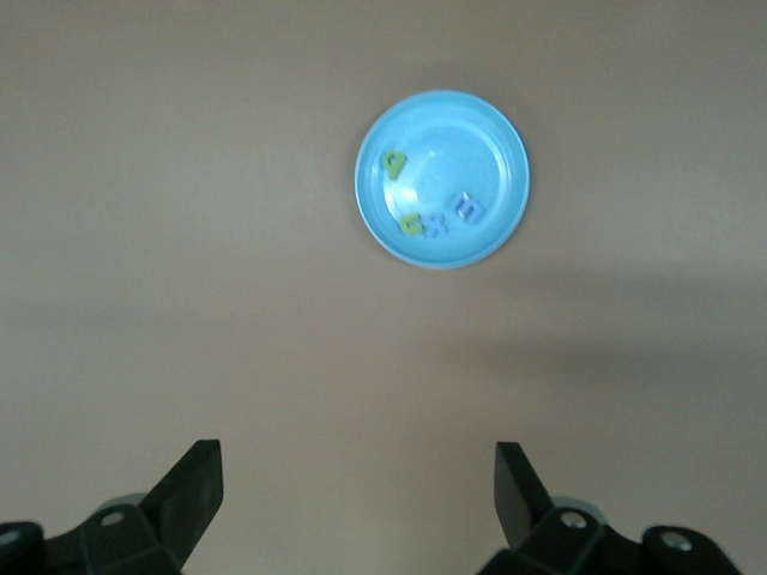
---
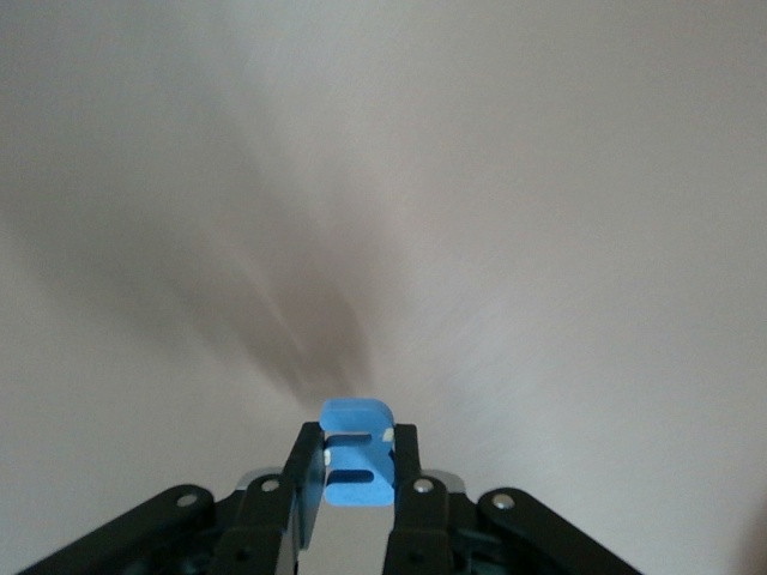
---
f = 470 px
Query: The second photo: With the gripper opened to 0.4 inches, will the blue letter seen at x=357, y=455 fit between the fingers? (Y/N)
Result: N
